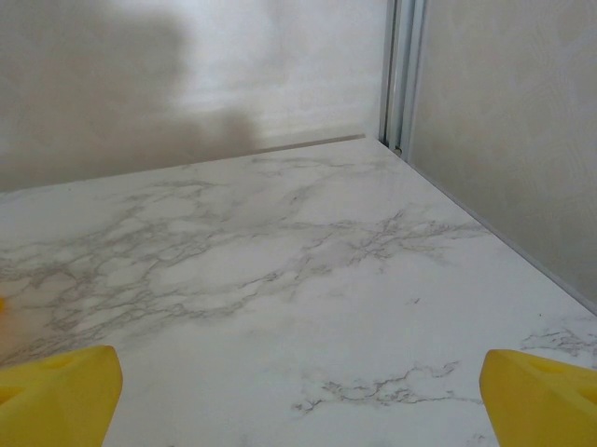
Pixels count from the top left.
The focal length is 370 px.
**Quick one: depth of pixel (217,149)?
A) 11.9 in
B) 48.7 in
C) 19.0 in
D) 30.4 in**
C)

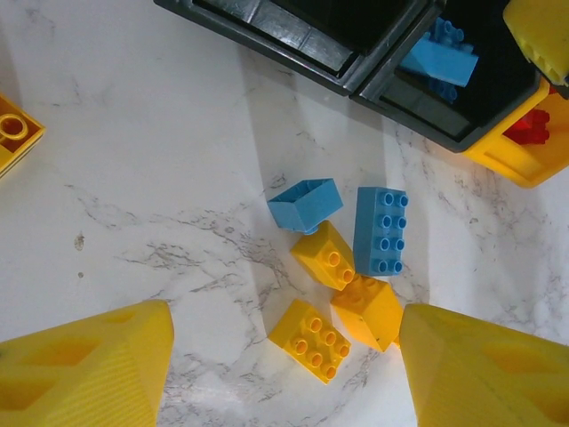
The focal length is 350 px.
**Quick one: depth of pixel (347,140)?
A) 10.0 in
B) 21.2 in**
A)

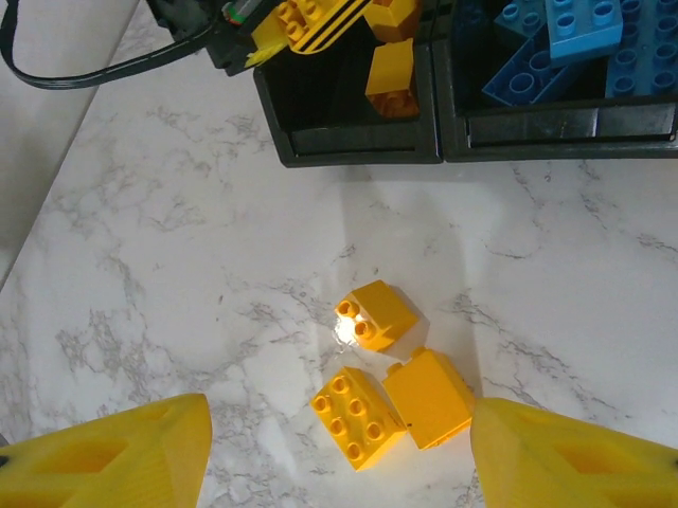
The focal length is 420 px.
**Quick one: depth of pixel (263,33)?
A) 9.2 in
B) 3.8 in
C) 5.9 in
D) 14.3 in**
A)

